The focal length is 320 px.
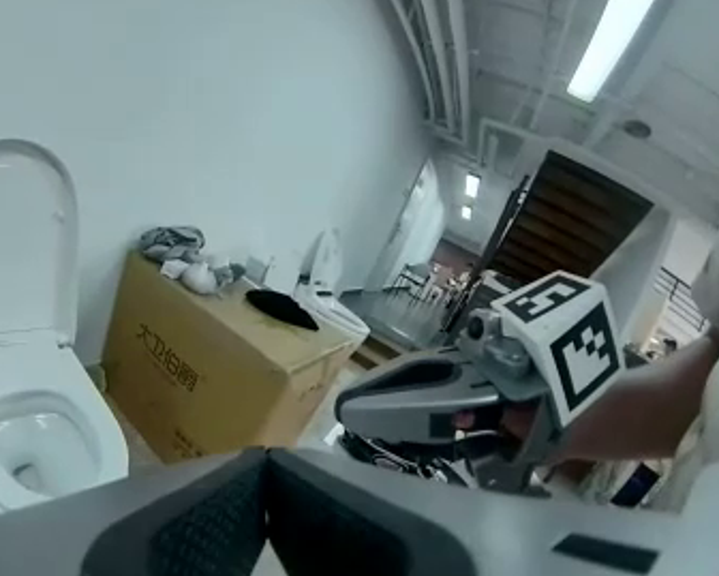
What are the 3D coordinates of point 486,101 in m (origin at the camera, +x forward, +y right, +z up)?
(3.199, 1.424, 1.913)

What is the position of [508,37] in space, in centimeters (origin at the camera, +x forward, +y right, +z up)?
(222.8, 130.6, 194.3)

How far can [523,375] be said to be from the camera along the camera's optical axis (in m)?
0.21

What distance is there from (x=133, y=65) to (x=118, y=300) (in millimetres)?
903

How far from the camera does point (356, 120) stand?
2.25 metres

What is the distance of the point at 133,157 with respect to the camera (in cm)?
89.8

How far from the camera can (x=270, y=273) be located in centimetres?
168.7

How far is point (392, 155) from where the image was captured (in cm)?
326.9

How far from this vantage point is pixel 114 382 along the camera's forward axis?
1.09 m

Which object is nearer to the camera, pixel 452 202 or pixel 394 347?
pixel 394 347

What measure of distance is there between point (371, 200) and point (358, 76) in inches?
55.00

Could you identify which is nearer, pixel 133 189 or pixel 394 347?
pixel 133 189

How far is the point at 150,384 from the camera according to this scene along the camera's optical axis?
1002 mm

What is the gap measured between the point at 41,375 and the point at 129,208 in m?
0.69

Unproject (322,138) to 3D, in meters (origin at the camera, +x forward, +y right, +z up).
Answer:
(1.960, -0.205, 0.959)

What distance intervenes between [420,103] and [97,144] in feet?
10.96

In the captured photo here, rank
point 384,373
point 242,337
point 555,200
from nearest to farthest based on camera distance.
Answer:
point 384,373, point 242,337, point 555,200

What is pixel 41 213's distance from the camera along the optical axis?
21.28 inches

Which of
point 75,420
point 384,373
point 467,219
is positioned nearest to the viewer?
point 384,373

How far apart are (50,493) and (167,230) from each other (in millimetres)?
1011

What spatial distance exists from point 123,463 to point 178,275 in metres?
0.71

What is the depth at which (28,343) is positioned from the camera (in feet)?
1.83

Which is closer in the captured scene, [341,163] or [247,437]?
[247,437]
